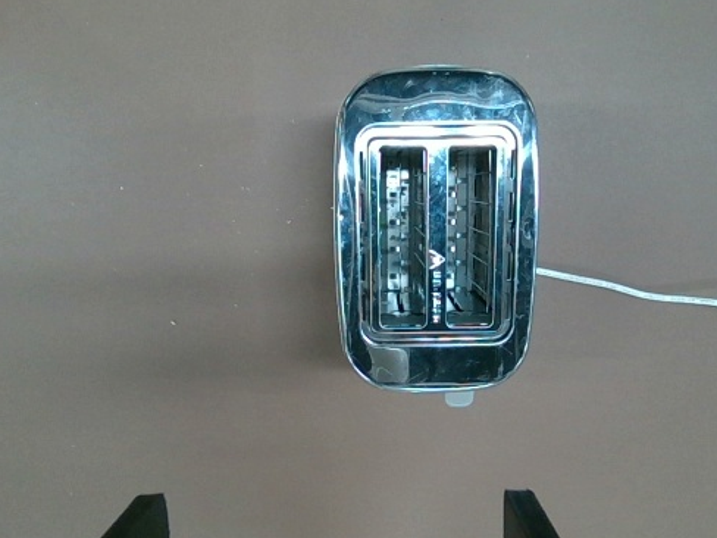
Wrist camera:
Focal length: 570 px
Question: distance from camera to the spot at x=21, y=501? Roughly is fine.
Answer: 676 mm

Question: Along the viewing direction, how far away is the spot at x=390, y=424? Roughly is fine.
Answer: 646 mm

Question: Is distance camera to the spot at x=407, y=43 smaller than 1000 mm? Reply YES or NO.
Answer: YES

